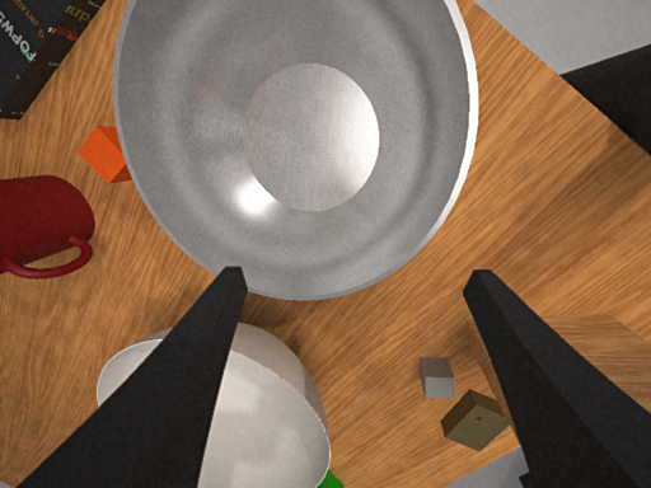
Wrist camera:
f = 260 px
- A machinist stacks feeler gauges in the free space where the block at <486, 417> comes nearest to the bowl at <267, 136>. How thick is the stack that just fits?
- Approx. 236 millimetres.
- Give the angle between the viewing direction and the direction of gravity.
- Approx. 23 degrees.
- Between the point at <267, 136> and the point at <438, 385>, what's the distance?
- Approx. 314 millimetres.
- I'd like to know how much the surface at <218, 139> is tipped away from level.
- Approx. 44 degrees.
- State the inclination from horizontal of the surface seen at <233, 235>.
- Approx. 65 degrees.
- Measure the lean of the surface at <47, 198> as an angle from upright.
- Approx. 0 degrees.
